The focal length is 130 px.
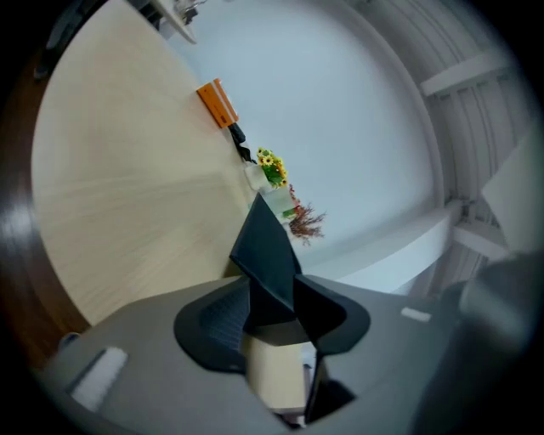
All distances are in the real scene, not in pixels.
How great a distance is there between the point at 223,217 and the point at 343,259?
3.793ft

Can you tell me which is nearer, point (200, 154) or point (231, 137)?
point (200, 154)

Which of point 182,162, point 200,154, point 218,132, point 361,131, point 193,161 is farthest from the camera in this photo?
point 361,131

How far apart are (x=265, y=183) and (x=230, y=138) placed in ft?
0.829

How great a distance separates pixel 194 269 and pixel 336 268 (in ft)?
3.742

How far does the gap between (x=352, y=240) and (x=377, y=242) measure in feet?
0.891

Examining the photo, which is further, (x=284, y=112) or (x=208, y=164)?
(x=284, y=112)

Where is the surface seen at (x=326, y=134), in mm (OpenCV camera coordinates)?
(417, -623, 841)

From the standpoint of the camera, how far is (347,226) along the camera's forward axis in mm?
1029

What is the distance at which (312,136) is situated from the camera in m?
0.855

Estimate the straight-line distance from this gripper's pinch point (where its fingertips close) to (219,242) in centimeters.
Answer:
13.0

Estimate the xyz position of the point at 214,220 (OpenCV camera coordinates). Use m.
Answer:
(-0.099, 0.008, 0.210)

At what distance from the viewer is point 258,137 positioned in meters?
0.881

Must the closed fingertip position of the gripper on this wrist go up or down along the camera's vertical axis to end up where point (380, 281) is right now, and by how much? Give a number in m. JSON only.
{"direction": "down", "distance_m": 0.540}

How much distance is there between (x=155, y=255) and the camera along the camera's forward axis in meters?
0.092

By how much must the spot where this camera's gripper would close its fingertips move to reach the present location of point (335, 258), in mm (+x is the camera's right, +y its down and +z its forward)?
(579, 347, 981)

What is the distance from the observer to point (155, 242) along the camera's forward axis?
9.6 centimetres

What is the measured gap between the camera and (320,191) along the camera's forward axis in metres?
0.967

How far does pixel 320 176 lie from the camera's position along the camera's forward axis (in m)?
0.934

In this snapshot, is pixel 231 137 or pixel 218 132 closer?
pixel 218 132

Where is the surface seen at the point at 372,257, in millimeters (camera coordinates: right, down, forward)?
(853, 351, 898)

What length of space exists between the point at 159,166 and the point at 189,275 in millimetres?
139

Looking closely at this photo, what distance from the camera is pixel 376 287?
889mm

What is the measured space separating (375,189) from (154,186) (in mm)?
1311

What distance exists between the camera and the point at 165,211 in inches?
4.74

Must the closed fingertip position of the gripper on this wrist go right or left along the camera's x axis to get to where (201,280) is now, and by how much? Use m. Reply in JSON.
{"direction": "left", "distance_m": 0.094}

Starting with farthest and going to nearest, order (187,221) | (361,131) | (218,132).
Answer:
(361,131) > (218,132) > (187,221)
